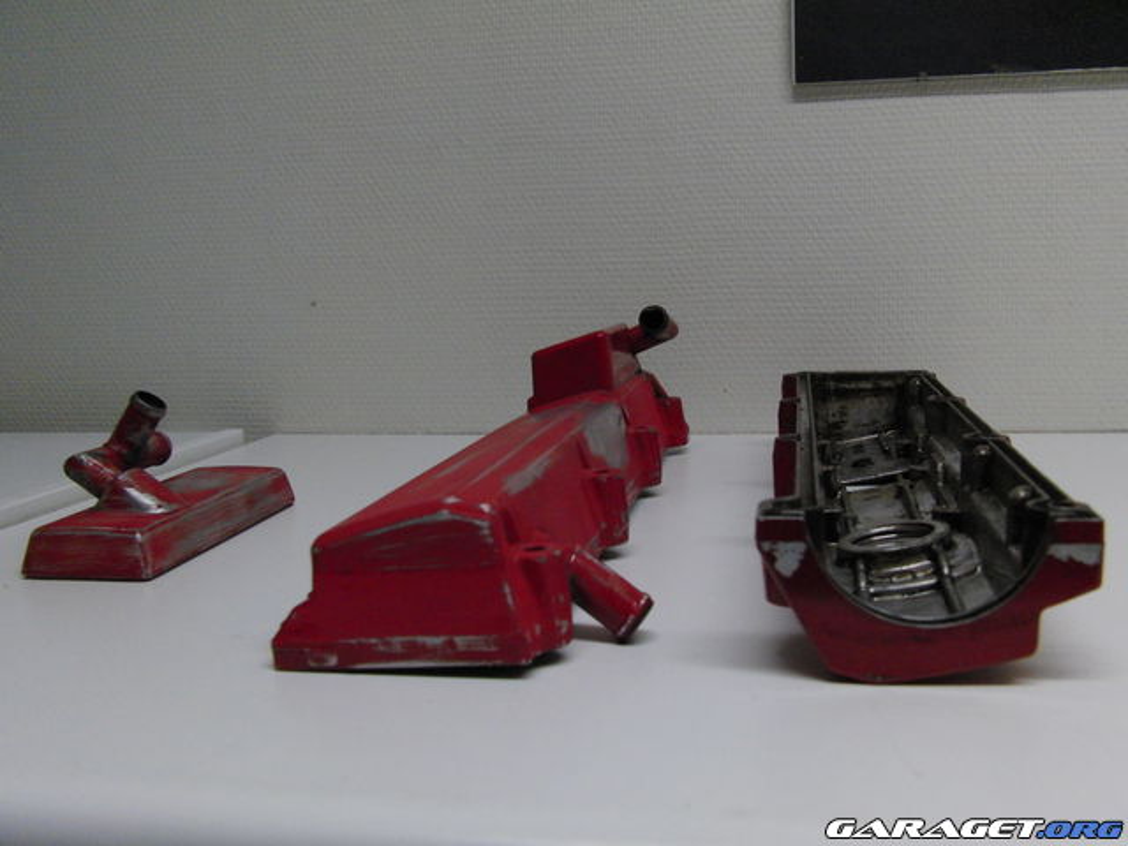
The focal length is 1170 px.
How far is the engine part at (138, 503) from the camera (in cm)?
60.4
